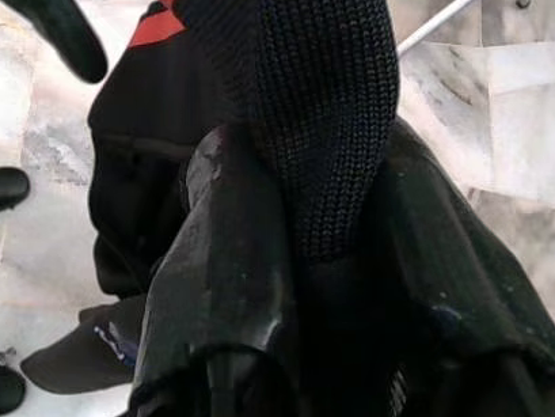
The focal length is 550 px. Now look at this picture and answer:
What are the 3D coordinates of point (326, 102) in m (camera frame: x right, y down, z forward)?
(0.006, -0.013, 0.065)

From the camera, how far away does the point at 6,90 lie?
861mm

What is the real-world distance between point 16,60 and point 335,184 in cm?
95.2

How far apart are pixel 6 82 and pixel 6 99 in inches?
1.23

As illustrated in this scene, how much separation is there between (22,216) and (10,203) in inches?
1.07

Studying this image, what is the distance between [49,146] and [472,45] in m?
0.876

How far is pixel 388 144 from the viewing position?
0.068 m

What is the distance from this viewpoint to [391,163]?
2.62 inches

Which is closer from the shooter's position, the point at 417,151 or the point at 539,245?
the point at 417,151

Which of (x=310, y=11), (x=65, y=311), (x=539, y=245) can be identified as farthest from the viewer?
(x=539, y=245)

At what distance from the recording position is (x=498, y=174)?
43.50 inches

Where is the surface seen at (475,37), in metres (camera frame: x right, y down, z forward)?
(0.425, -0.368, 1.177)

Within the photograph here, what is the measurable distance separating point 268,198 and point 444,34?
1.202 meters

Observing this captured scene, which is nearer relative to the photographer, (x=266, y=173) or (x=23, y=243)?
(x=266, y=173)

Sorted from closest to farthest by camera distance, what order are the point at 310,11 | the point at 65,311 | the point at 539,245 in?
the point at 310,11 → the point at 65,311 → the point at 539,245

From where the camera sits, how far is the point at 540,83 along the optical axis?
1201 millimetres

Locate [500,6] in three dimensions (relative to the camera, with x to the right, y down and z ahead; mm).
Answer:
(496, -452, 1223)

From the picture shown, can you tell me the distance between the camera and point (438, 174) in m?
0.068

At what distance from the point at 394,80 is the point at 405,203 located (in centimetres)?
1.5

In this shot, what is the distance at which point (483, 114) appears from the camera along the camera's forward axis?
1.132 meters

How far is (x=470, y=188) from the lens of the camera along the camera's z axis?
1.079 m

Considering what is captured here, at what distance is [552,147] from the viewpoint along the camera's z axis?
3.828 ft
